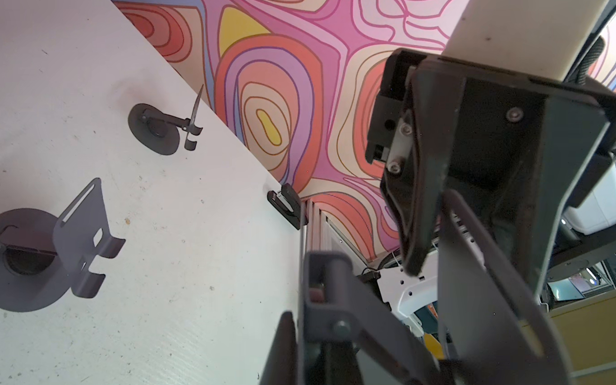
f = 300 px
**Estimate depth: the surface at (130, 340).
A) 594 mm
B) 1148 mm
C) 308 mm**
C

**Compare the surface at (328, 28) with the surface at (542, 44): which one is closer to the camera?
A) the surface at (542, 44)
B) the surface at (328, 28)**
A

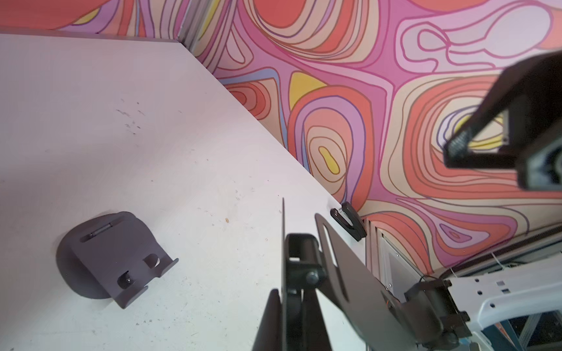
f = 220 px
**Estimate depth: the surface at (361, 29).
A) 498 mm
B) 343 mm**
A

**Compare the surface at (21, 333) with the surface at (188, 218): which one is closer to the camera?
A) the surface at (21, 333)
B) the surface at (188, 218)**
A

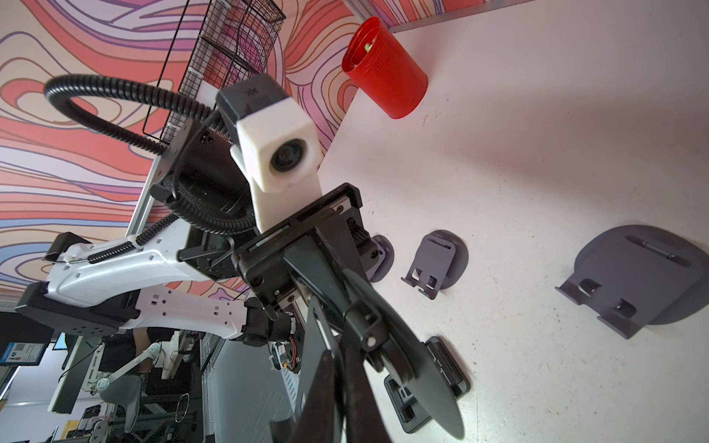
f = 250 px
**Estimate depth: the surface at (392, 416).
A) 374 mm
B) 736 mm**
A

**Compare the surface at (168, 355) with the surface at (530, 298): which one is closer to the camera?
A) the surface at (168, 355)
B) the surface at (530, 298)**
B

